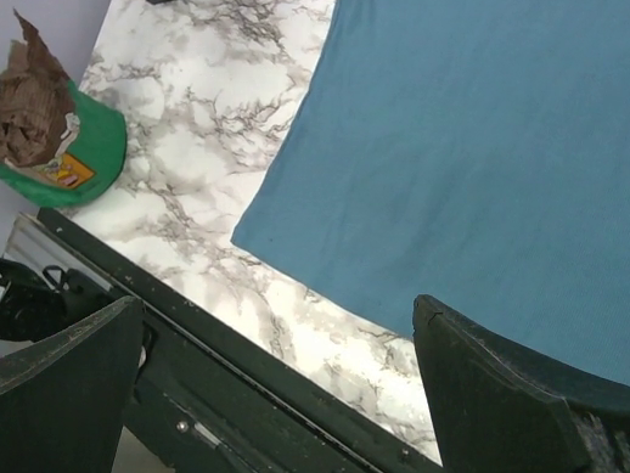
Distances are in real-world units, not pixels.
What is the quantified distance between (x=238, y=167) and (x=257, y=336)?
0.178 m

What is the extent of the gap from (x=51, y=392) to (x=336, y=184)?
361 millimetres

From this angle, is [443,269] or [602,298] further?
[443,269]

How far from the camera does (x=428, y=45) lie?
412 mm

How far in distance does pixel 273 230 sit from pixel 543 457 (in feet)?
1.309

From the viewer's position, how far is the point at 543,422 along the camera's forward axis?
0.071 metres

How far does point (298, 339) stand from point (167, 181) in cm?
26.2

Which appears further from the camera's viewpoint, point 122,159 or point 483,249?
point 122,159

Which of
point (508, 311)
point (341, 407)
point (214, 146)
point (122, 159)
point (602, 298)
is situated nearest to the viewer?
point (602, 298)

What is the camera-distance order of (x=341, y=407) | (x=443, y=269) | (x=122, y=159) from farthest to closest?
(x=122, y=159)
(x=341, y=407)
(x=443, y=269)

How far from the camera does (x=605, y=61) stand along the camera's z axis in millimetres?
338

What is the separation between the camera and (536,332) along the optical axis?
33.0cm

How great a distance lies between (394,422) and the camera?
0.370 metres

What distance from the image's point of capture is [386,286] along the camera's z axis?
393 millimetres

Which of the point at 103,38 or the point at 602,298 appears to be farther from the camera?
the point at 103,38

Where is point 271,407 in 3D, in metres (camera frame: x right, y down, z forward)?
(-0.040, 0.157, 0.432)

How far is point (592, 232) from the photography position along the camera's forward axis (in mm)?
324

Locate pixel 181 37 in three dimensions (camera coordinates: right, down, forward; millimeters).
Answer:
(-168, -251, 595)

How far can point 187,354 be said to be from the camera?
497mm

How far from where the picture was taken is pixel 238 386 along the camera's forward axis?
0.456 m

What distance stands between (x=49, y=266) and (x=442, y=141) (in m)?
0.565

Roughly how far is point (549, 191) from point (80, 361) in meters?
0.328

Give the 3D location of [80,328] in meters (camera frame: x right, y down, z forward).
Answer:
(-0.056, 0.022, 0.112)
